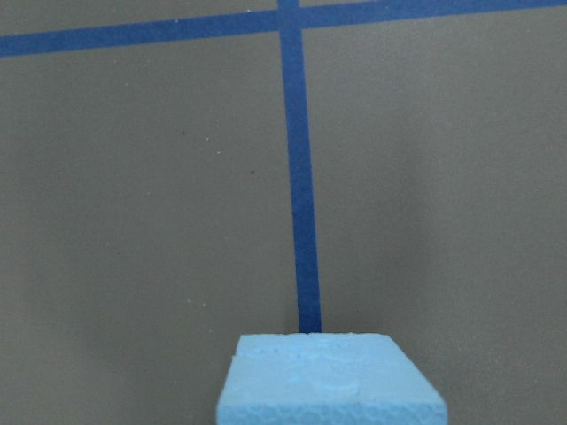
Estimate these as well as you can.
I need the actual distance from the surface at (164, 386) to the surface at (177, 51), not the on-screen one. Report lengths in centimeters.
about 15.3 centimeters

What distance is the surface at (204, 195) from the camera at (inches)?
about 7.3 inches

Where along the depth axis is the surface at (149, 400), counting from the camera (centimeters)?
about 18.4 centimeters

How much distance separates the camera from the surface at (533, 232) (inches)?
about 7.0 inches

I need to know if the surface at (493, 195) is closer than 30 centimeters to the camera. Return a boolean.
true

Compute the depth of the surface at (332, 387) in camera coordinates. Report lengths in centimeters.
about 10.5 centimeters

